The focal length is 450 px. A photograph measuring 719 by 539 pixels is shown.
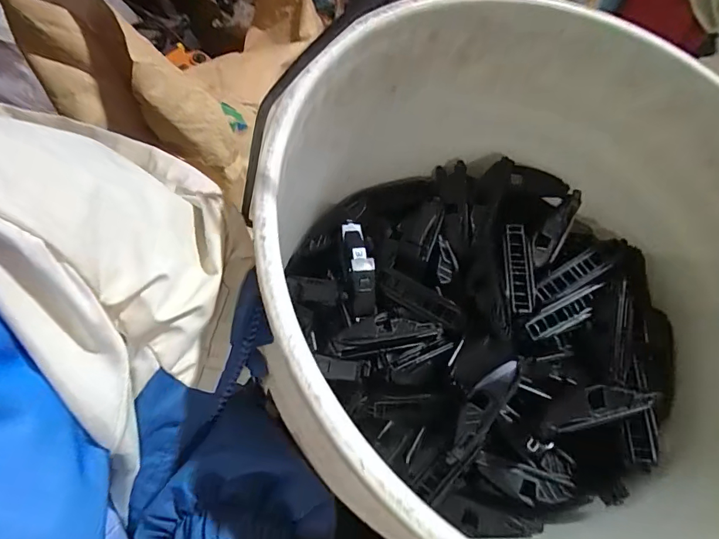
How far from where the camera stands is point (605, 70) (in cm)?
26.9

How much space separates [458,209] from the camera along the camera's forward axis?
351 mm

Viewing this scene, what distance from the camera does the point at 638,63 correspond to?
0.844 ft

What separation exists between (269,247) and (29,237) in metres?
0.07

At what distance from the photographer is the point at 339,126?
0.25 meters

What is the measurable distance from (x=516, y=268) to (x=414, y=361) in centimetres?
10.3

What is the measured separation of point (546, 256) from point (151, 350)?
0.915 feet

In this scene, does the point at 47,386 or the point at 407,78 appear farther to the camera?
the point at 407,78

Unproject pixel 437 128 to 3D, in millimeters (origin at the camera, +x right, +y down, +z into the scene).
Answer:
(56, -102, 319)

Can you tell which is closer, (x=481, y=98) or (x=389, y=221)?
(x=481, y=98)

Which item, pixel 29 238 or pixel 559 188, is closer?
pixel 29 238

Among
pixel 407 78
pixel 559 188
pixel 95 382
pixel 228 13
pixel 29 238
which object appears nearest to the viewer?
pixel 29 238

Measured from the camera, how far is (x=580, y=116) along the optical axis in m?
0.30

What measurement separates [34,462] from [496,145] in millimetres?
329

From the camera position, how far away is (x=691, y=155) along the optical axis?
11.41 inches

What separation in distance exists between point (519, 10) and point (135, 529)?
31.5cm

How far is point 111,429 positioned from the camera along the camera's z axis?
0.492 ft

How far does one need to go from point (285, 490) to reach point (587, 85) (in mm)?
290

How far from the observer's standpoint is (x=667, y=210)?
0.32 meters

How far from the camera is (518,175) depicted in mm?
363

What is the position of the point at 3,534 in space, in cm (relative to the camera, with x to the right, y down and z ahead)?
(-9.6, 7.2, 12.0)

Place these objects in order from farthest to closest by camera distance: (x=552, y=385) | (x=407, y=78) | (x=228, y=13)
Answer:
(x=228, y=13) → (x=552, y=385) → (x=407, y=78)

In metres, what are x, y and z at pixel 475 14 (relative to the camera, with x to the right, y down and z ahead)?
(0.062, -0.136, 0.238)
